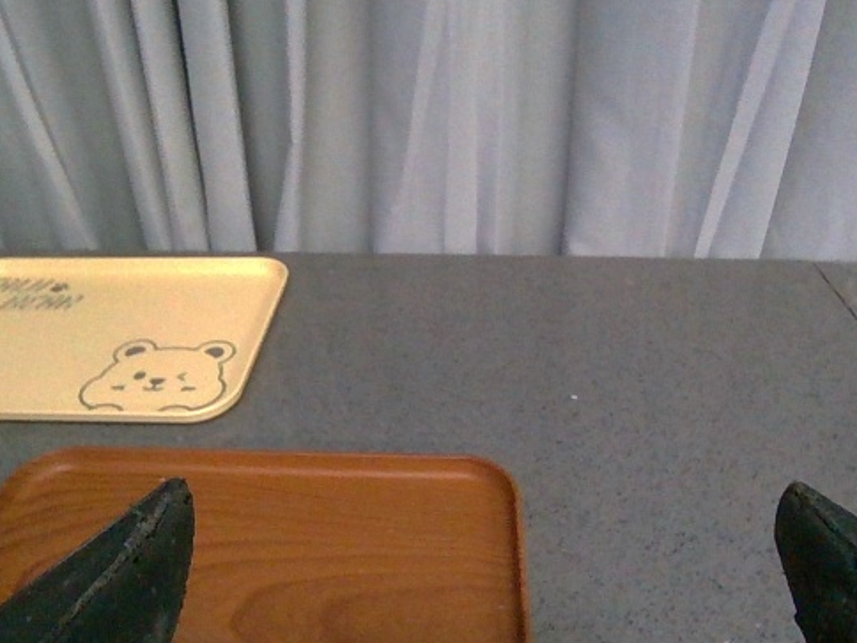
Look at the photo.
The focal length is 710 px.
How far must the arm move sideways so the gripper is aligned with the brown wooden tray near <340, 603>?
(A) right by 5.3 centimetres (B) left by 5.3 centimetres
(B) left by 5.3 centimetres
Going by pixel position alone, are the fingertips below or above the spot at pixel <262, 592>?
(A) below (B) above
(B) above
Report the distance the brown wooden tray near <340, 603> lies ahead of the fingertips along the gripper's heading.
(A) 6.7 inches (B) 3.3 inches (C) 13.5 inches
(A) 6.7 inches
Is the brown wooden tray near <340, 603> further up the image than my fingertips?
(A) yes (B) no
(B) no
